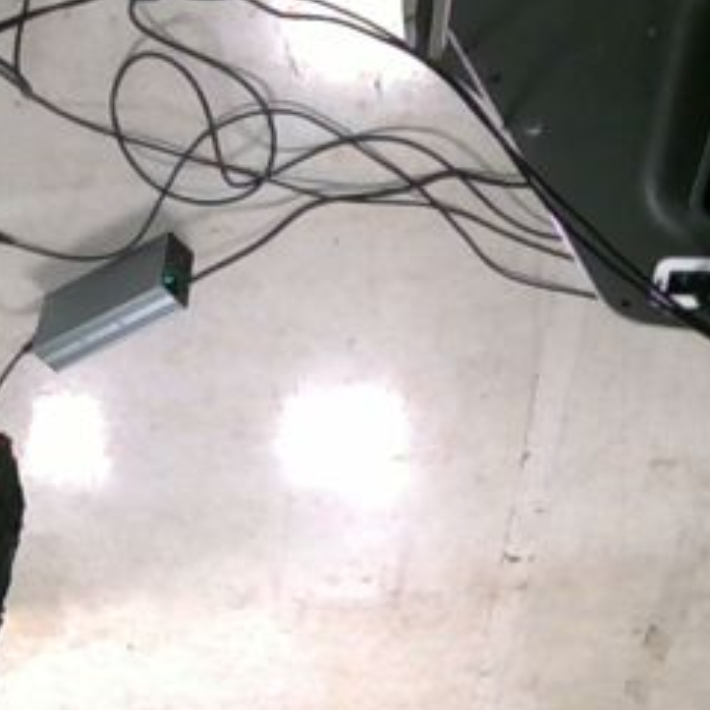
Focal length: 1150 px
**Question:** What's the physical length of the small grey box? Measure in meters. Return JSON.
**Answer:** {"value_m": 0.22}

